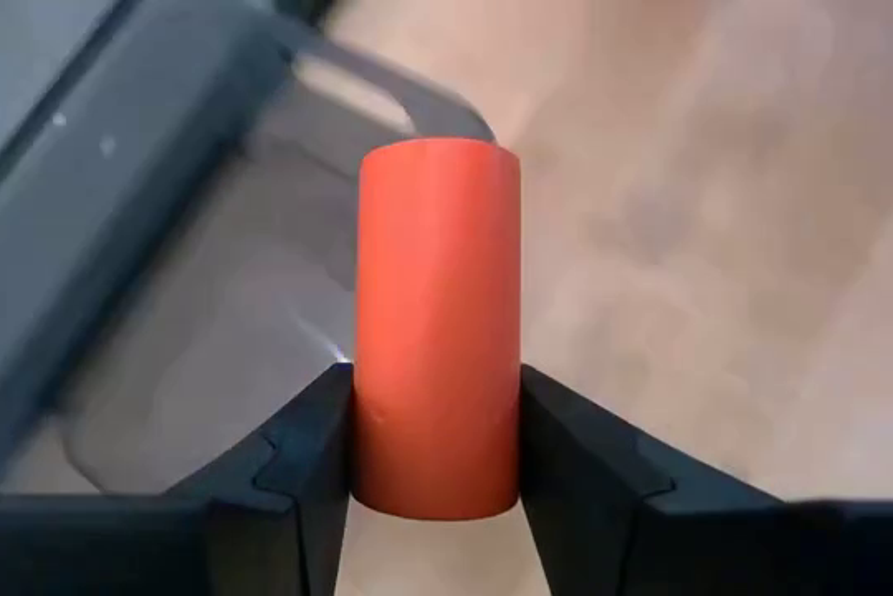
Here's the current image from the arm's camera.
The width across the red cylinder works out to 2.8 centimeters.
Taking its longest dimension, the red cylinder measures about 6.1 centimeters.
